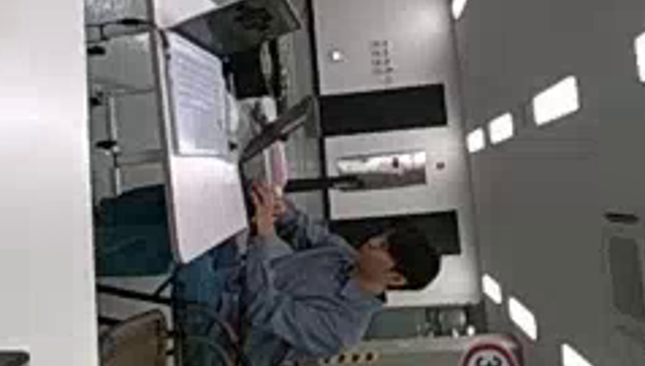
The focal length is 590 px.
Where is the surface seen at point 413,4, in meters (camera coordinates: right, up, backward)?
(1.190, 2.364, -7.629)

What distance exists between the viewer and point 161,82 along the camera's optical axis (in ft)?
3.53

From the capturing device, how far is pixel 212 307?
5.726 feet

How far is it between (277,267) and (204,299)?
287mm

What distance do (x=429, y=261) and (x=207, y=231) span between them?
2.664 feet

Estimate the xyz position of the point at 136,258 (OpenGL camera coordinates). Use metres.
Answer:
(-0.540, -0.218, -1.713)

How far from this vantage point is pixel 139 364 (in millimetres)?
1540

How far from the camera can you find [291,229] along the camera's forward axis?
2.06 metres

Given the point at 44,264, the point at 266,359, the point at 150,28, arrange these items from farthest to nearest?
the point at 266,359, the point at 150,28, the point at 44,264

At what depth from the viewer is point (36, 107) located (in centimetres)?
48.1

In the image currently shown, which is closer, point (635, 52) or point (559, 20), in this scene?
point (635, 52)

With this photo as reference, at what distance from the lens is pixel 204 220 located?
4.141ft

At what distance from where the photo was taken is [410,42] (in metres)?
7.73

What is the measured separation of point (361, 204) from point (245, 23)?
22.838ft

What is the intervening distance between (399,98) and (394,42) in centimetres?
76.3

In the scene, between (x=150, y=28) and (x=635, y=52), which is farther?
(x=635, y=52)

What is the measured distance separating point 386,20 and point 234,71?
6.46 m

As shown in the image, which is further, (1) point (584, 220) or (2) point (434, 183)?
(2) point (434, 183)

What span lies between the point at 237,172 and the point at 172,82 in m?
0.47

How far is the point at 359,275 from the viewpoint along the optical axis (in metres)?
1.87

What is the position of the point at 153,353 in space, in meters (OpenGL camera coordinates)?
(-0.461, -0.461, -1.621)

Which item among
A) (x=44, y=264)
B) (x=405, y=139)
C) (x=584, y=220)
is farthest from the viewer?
(x=405, y=139)

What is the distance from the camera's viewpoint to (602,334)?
442.3 centimetres
